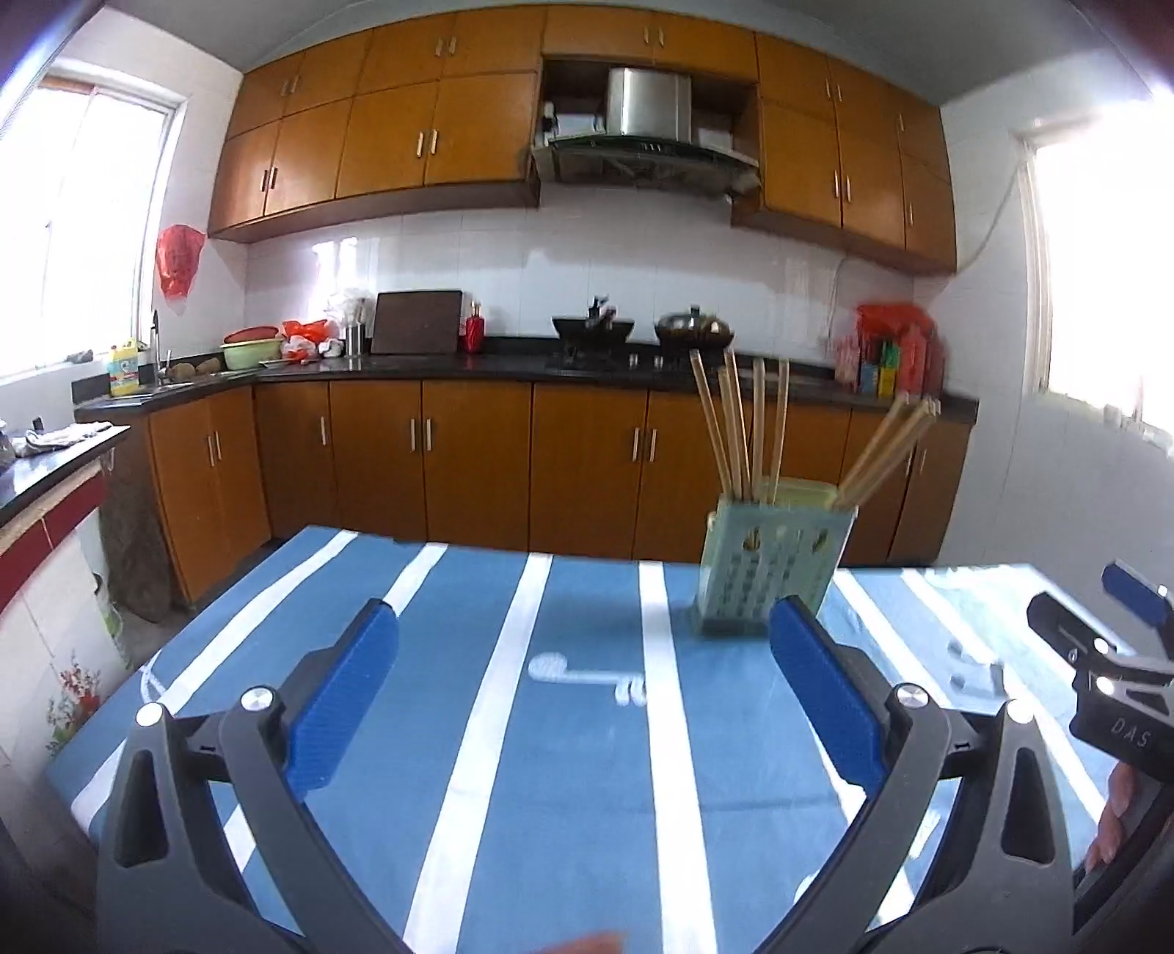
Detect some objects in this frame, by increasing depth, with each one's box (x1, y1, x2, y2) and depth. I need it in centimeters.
- light green plastic basket: [696, 480, 857, 631], 38.2 cm
- silver range hood: [533, 68, 760, 197], 129.6 cm
- brown wooden cabinet: [425, 73, 538, 185], 133.0 cm
- brown wooden cabinet: [206, 387, 272, 567], 140.2 cm
- brown wooden cabinet: [255, 382, 338, 539], 148.6 cm
- brown wooden cabinet: [422, 381, 531, 550], 151.2 cm
- brown wooden cabinet: [530, 384, 647, 559], 152.8 cm
- brown wooden cabinet: [889, 420, 971, 566], 156.2 cm
- brown wooden cabinet: [632, 392, 721, 563], 157.8 cm

